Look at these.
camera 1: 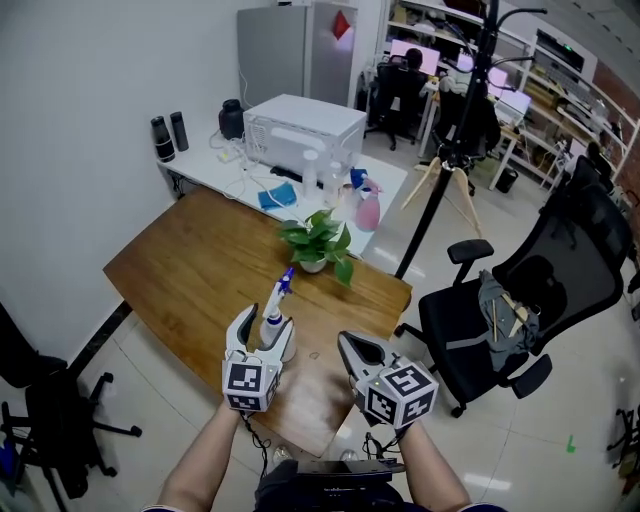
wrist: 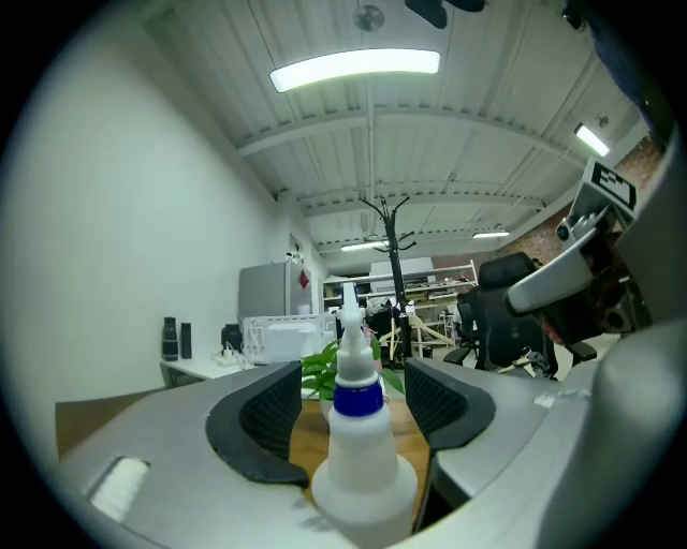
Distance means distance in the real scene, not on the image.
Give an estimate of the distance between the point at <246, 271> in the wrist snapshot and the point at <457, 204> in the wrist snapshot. Around 3.22 m.
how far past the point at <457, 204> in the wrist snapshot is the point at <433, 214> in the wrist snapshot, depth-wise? Around 0.53 m.
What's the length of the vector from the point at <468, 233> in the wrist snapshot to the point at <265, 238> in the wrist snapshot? Around 4.35 m.
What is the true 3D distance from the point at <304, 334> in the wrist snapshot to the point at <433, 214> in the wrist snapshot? Around 3.27 m.
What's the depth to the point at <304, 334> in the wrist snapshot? Around 0.61 m.
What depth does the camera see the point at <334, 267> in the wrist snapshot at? Around 3.84 m.
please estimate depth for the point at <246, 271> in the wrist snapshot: Around 1.32 m.
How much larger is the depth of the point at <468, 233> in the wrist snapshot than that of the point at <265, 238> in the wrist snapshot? Around 1.60 m.
